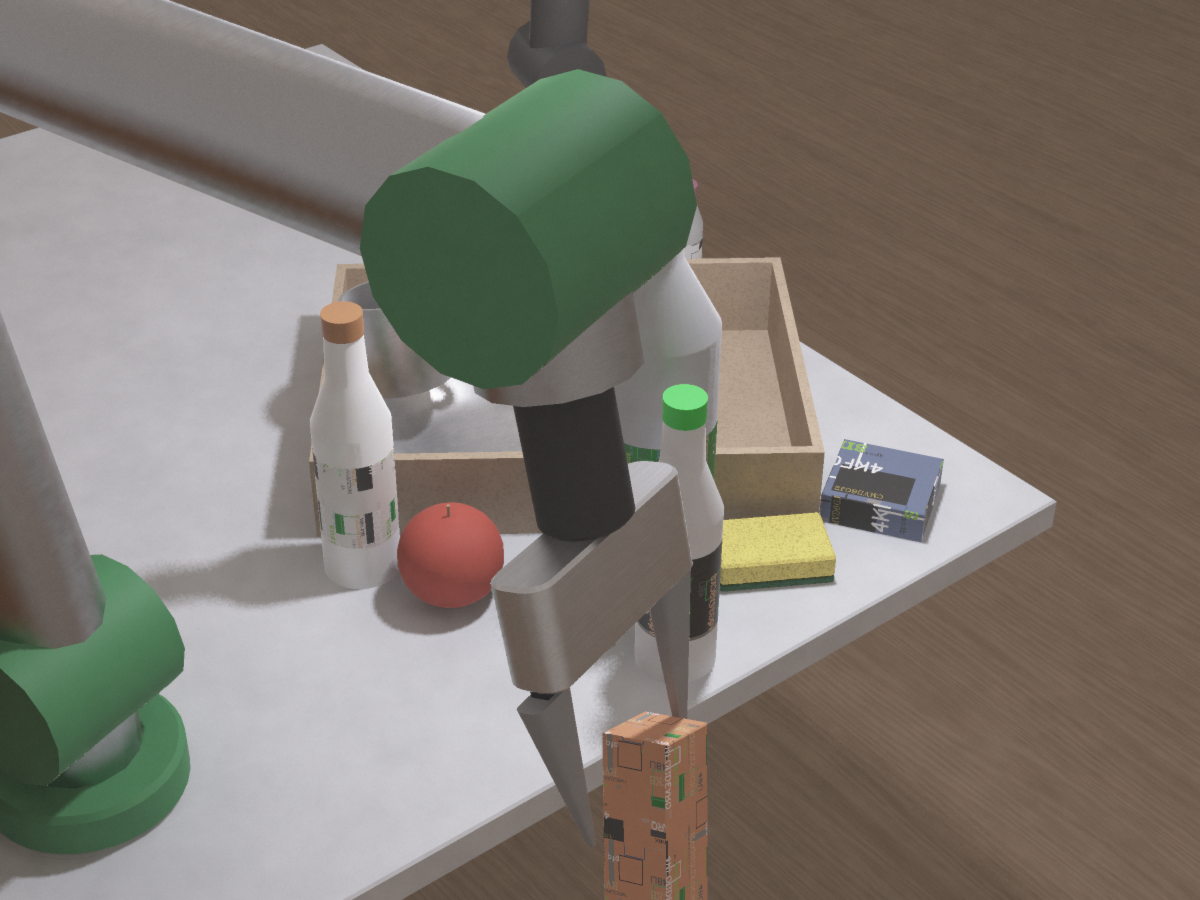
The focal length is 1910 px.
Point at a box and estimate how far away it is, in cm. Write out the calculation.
Position in the image: (881, 490)
Edge pixels: (828, 478), (934, 501)
Size in pixels = √((934 − 828)² + (501 − 478)²) = 108 px
Physical size ≈ 8.6 cm
Depth = focal length × physical size ÷ size in pixels = 1910 × 8.6 ÷ 108 = 152.1 cm
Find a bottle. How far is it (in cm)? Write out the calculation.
Position in the image: (353, 459)
Edge pixels: (312, 448), (392, 442)
Size in pixels = √((392 − 312)² + (448 − 442)²) = 80 px
Physical size ≈ 5.8 cm
Depth = focal length × physical size ÷ size in pixels = 1910 × 5.8 ÷ 80 = 138.5 cm
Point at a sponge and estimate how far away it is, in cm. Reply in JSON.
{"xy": [776, 552], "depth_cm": 146.6}
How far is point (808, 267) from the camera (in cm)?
320.3
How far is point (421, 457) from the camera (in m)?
1.479
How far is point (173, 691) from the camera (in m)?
1.374
